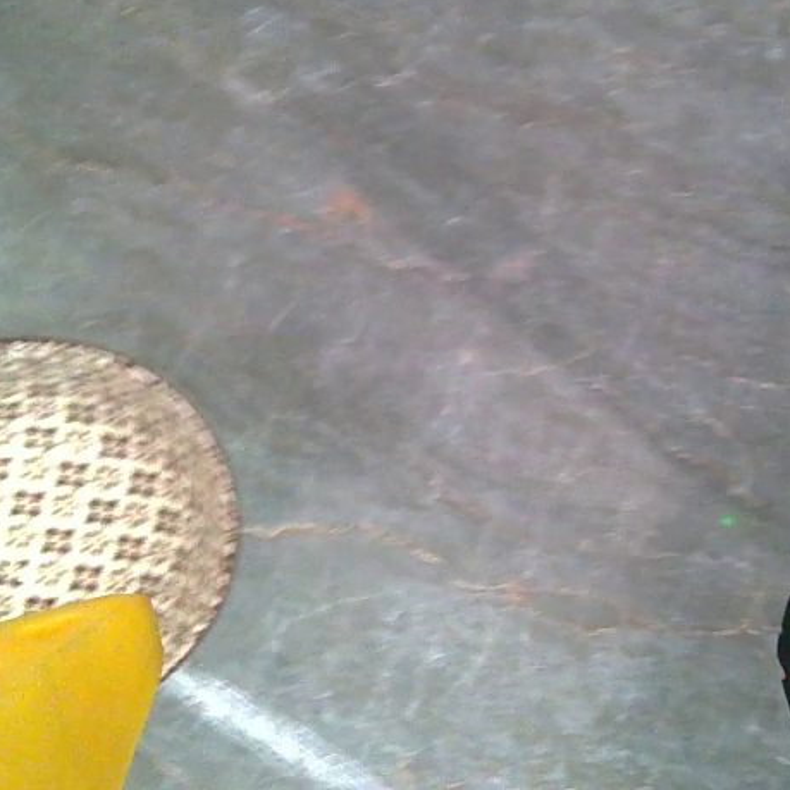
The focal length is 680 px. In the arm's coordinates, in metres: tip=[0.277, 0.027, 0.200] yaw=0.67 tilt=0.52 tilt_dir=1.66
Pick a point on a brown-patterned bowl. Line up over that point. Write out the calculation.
Brown-patterned bowl: pixel (73, 481)
Spot straight below the gripper: (329, 453)
Error right in the picture ≈ -0.085 m
Error up in the picture ≈ 0.001 m
Picture right, in the arm's axes = (cos(yaw), sin(yaw)) = (cos(0.67), sin(0.67)) = (0.784, 0.621)
Picture up, in the arm's axes = (-sin(yaw), cos(yaw)) = (-0.621, 0.784)
Move = error right × picture right + error up × picture up = -0.085 × (0.784, 0.621) + 0.001 × (-0.621, 0.784) = (-0.067, -0.052) m
New position = tip + move = (0.277, 0.027) + (-0.067, -0.052) = (0.210, -0.025) m
Distance to move = √((-0.067)² + (-0.052)²) = 0.085 m
Already lined up (within 0.02 m)? 0.085 ≥ 0.02, so no
